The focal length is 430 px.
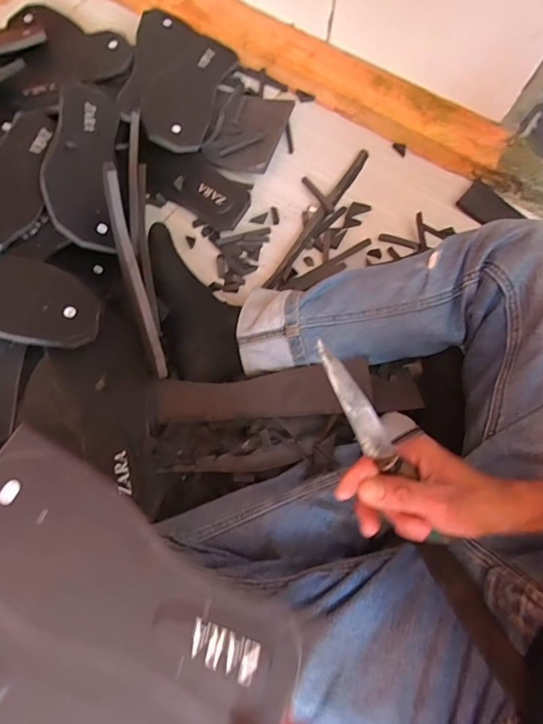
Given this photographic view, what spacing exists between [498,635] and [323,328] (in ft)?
1.076

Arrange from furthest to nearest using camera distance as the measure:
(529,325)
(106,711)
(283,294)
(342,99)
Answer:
(342,99) → (283,294) → (529,325) → (106,711)

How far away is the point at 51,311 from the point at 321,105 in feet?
1.827

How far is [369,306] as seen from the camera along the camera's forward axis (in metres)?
0.492

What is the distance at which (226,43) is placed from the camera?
0.744 m

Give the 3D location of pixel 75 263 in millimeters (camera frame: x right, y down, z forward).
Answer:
(-251, -126, 558)

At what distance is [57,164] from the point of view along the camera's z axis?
533mm

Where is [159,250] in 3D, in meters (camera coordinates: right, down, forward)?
(-0.142, -0.141, 0.546)

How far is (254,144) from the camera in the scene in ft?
2.161

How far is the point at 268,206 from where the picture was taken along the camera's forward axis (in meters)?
0.660

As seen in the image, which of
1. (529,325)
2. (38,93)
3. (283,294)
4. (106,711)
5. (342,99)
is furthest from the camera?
(342,99)

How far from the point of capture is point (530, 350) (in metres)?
0.426

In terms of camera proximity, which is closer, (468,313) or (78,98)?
(468,313)

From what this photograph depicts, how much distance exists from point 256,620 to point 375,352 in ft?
1.071

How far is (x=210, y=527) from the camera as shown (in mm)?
423

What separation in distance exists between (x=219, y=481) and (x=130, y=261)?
10.52 inches

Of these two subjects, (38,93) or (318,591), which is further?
(38,93)

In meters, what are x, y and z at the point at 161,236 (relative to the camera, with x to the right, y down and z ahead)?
(-0.141, -0.161, 0.555)

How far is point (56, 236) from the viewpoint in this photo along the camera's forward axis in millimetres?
513

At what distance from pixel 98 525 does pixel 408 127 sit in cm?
70.4

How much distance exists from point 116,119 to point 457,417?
0.613m

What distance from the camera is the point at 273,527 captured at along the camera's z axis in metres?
0.430

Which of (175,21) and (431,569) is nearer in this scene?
(431,569)
